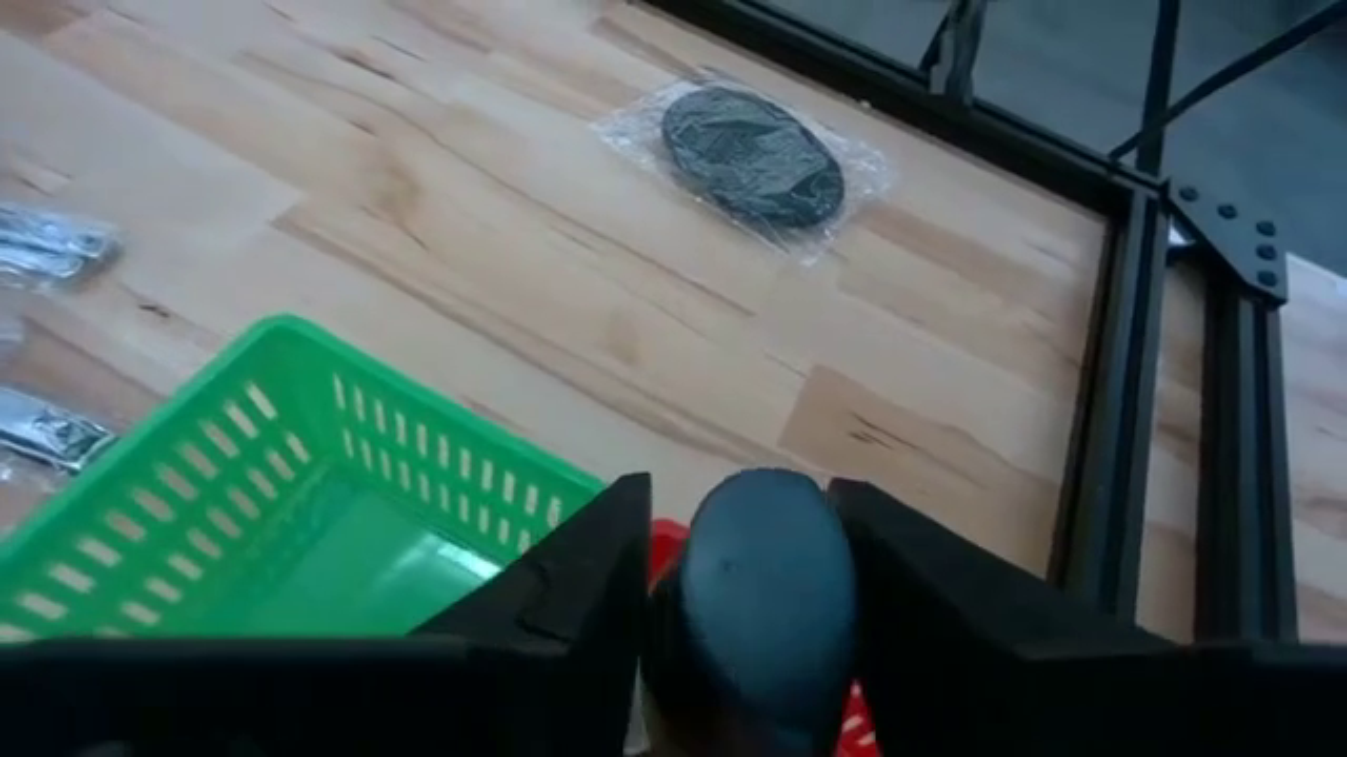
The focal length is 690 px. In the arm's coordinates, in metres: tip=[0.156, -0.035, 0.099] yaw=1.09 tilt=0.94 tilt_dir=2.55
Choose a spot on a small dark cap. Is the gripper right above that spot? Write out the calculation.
Small dark cap: at (769, 566)
Going straight down, the gripper lands at: (647, 652)
Offset right in the image ≈ -0.003 m
Offset up in the image ≈ -0.018 m (measured in the arm's xy plane; from this camera angle, the point appears above the landing spot)
Image right, in the arm's axes = (cos(yaw), sin(yaw)) = (cos(1.09), sin(1.09)) = (0.462, 0.887)
Image up, in the arm's axes = (-sin(yaw), cos(yaw)) = (-0.887, 0.462)
Move = offset right · image right + offset up · image up = -0.003 · (0.462, 0.887) + (-0.018) · (-0.887, 0.462) = (0.015, -0.011) m
Target = tip + move = (0.156, -0.035) + (0.015, -0.011) = (0.171, -0.046) m
Distance to move = √(0.015² + (-0.011)²) = 0.019 m
Lined up (within 0.02 m)? 0.019 < 0.02, so yes
